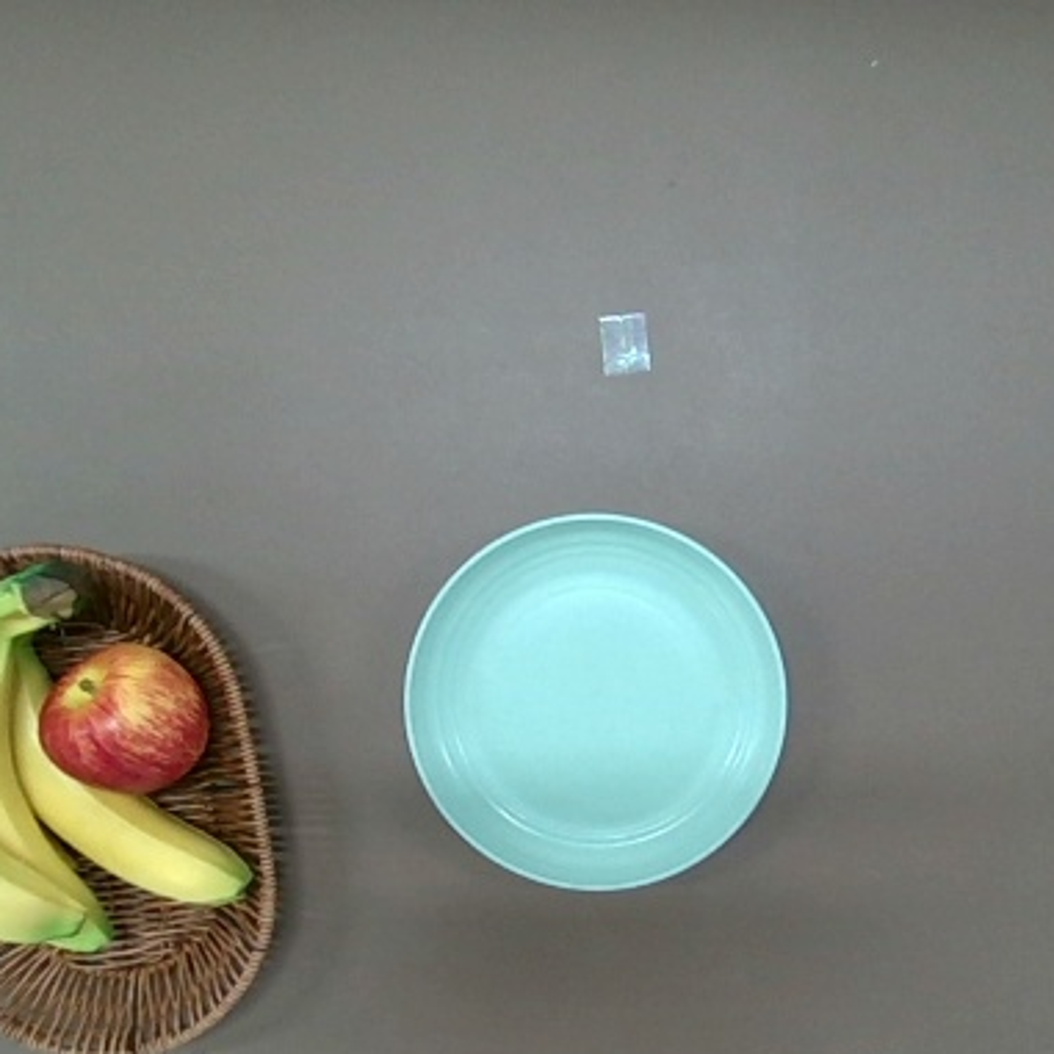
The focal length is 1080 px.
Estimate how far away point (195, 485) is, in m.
0.57
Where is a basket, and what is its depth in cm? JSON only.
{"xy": [178, 966], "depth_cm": 59.1}
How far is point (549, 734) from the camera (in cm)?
57.6
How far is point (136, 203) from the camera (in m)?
0.56
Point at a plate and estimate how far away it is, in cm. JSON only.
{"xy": [596, 665], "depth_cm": 57.2}
